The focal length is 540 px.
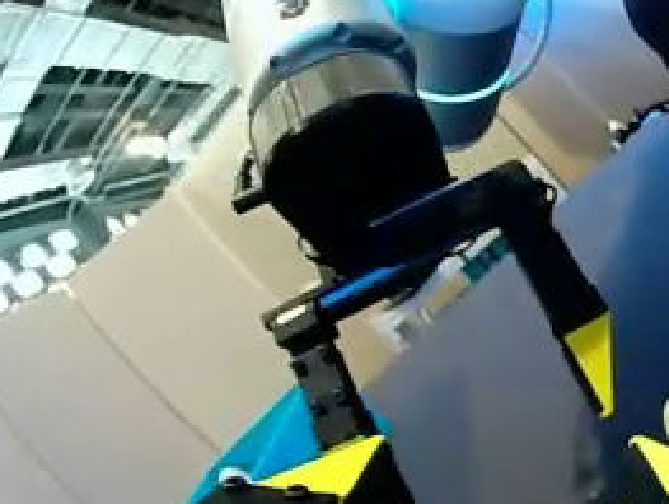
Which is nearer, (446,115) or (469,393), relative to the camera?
(446,115)

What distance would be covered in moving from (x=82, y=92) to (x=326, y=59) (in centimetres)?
713.4

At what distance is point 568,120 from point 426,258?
2.006 meters

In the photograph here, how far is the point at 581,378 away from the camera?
0.186m

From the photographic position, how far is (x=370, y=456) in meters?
0.109

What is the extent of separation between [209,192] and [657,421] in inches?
106.26

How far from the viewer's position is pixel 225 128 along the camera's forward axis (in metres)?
2.691

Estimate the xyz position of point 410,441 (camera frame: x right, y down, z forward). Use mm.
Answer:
(84, 232, 630)

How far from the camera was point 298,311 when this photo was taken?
237mm

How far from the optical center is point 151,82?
23.525 feet

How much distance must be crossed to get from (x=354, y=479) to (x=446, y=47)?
300 mm

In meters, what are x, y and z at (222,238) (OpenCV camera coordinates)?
(-0.610, -0.070, 2.865)

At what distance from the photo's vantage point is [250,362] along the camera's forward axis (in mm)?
2699

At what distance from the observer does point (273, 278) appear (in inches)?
112.39

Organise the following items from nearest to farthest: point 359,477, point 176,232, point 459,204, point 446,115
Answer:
1. point 359,477
2. point 459,204
3. point 446,115
4. point 176,232

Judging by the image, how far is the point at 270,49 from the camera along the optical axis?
9.91 inches

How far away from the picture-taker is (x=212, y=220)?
2.851m

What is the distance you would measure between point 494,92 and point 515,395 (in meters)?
0.292

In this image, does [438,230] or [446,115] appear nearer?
[438,230]

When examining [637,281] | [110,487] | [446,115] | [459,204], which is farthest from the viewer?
[110,487]

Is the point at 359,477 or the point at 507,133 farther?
the point at 507,133

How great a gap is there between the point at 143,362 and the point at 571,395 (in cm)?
235.9

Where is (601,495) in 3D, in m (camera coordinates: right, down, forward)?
(0.156, 0.156, 0.282)
